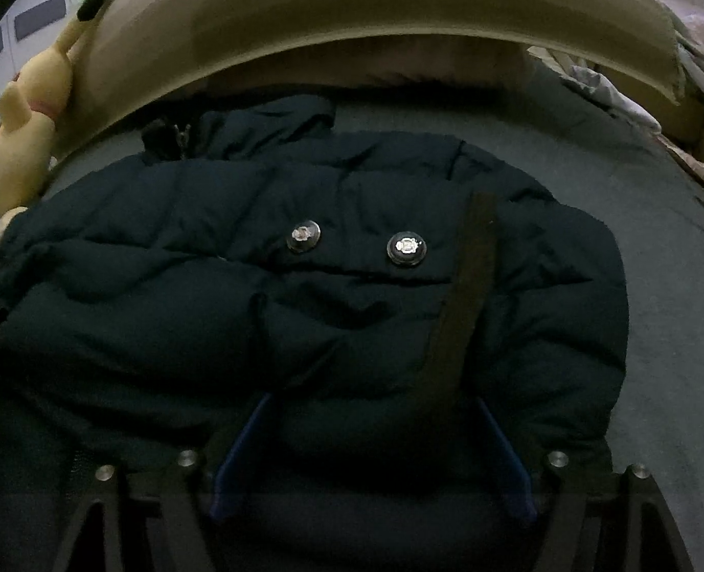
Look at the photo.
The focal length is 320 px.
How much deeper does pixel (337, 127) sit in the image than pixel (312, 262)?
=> That's about 16.0 cm.
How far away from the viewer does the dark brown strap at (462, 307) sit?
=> Depth: 10.9 cm.
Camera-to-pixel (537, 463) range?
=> Close to 6.0 cm.
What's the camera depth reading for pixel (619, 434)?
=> It's roughly 10.3 cm from the lens.
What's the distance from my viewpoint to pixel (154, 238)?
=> 13.8 cm from the camera.
